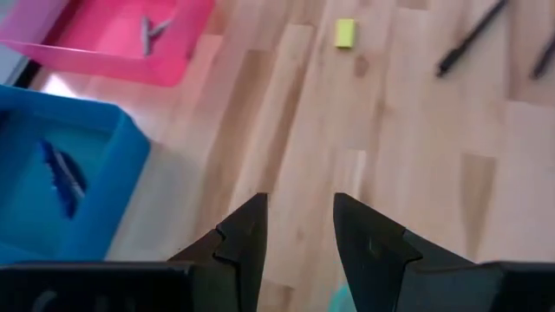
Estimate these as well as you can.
Subtracting the depth of the spot at pixel (284, 298) from that of the spot at pixel (81, 157) gives 9 cm.
The depth at the spot at pixel (327, 150) is 32 cm.
In camera coordinates, the spot at pixel (329, 251) has a depth of 28 cm.
The camera is separated from the spot at pixel (257, 227) by 8 cm.
